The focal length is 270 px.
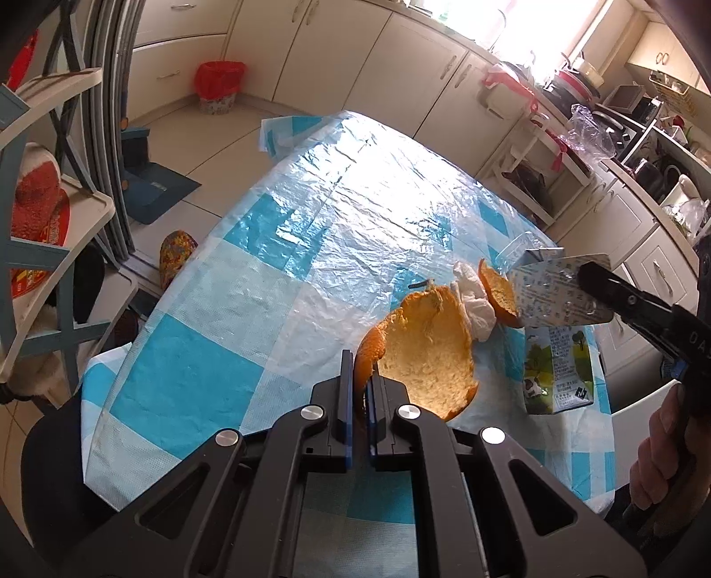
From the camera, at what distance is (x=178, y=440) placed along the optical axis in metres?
0.081

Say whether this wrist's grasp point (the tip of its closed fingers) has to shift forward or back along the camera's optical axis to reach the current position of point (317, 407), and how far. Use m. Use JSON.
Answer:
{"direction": "back", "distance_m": 0.049}

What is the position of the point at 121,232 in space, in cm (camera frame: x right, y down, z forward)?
(-51.8, -12.7, 43.8)

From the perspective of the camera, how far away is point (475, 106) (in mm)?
939

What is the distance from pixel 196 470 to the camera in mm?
51

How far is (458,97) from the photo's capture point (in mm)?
933

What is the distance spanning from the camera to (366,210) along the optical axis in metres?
0.223

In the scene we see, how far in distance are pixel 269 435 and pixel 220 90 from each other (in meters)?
1.387

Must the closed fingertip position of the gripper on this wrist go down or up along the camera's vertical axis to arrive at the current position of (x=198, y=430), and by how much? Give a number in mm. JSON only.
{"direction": "down", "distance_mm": 23}

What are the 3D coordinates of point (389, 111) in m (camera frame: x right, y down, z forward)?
(0.170, -0.824, 1.075)

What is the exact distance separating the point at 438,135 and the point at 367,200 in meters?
1.152

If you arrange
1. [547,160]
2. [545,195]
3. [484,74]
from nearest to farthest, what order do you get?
[484,74] < [547,160] < [545,195]

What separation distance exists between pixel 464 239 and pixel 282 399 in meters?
0.240

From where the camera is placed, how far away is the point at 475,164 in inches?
45.23

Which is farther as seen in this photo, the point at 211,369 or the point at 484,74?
the point at 484,74

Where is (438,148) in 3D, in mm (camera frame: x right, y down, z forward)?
(409, -679, 1152)

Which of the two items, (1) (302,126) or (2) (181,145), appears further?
(2) (181,145)

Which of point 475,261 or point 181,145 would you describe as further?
point 181,145

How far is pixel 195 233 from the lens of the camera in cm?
63.1

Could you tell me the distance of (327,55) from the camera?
2.970 ft

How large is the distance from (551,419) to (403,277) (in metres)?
0.188

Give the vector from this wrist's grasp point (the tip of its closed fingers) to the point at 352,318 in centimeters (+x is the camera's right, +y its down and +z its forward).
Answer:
(0.0, -1.8, 2.6)

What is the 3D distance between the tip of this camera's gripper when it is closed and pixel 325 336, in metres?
0.021

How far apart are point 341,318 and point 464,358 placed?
0.236 feet

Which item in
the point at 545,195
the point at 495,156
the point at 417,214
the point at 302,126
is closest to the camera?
the point at 417,214

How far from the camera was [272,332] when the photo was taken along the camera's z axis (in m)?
0.130

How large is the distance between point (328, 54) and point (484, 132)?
806 millimetres
